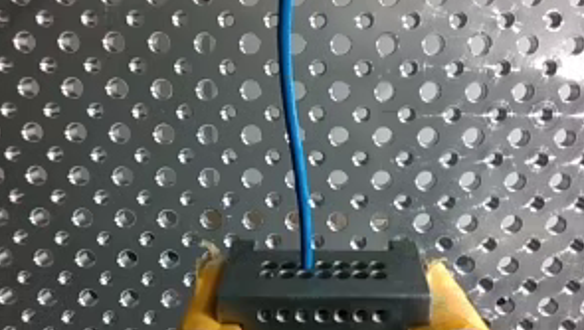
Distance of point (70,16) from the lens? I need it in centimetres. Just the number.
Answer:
27.0
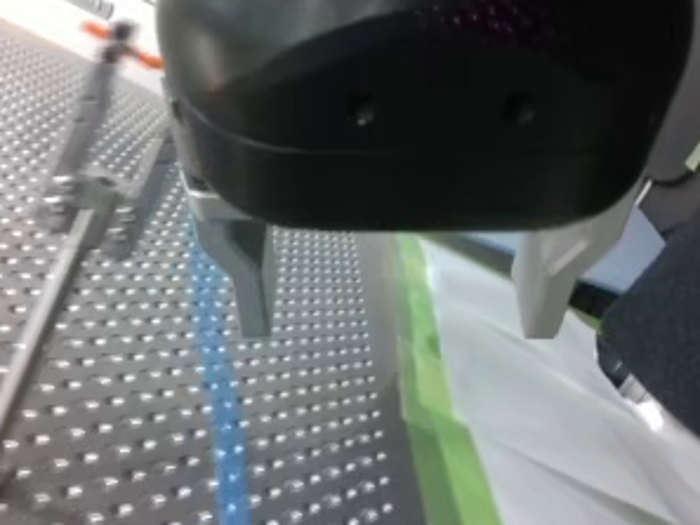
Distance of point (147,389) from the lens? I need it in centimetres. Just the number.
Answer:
33.9
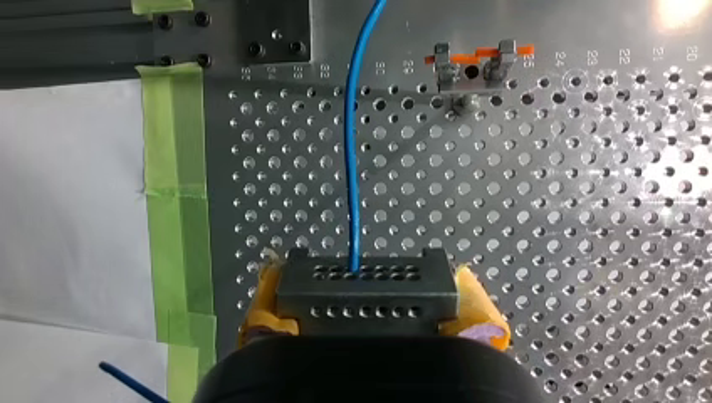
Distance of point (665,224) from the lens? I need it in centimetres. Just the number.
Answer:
33.6
